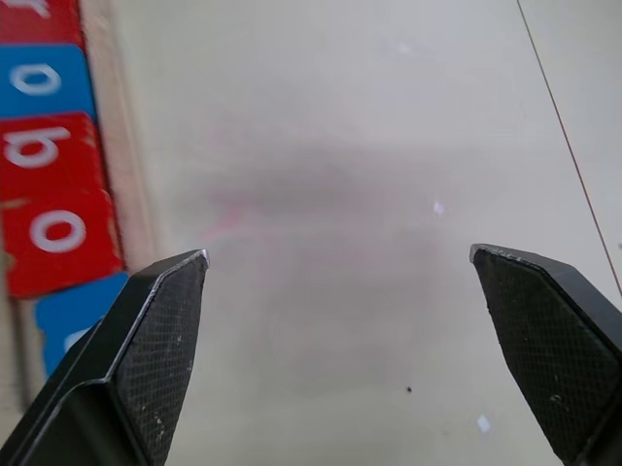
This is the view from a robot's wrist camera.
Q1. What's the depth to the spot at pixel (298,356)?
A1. The depth of the spot at pixel (298,356) is 11.9 centimeters.

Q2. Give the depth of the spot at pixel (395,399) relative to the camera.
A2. The spot at pixel (395,399) is at a depth of 11.8 centimeters.

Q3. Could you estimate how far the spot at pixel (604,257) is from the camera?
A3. The spot at pixel (604,257) is at a depth of 16.6 centimeters.

